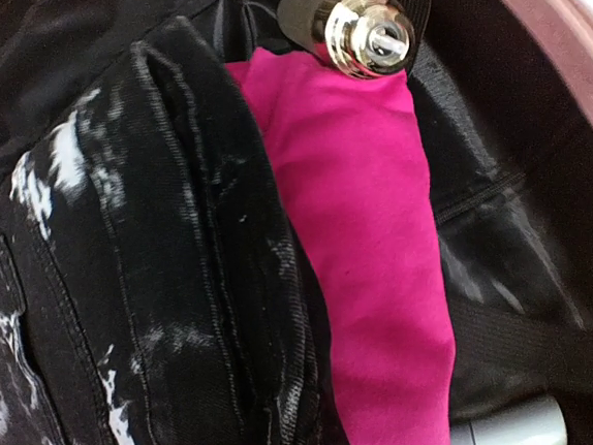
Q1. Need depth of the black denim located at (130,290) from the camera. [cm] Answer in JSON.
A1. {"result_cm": 11.2}

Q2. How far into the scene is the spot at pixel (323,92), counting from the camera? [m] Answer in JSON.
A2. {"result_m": 0.123}

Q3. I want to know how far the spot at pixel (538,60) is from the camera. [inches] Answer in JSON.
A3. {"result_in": 3.2}

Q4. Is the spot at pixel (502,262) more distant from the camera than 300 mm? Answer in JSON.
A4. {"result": false}

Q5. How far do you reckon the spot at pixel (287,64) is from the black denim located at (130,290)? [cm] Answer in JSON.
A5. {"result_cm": 10.5}

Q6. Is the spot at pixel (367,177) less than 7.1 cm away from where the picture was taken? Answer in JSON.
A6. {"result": false}

